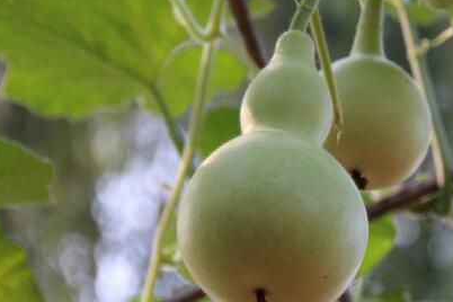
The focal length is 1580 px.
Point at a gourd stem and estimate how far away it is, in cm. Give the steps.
Location: (434, 109)
Opposite edges: (402, 1), (450, 209)
Span in pixels = √((450 − 402)² + (209 − 1)²) = 213 px
Real span ≈ 8.9 cm
Depth = focal length × real span / span in pixels = 1580 × 8.9 / 213 = 66.0 cm
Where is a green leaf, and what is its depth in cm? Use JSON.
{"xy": [90, 44], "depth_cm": 82.1}
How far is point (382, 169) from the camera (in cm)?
55.6
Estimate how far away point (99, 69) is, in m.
0.834
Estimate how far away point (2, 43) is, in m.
0.834
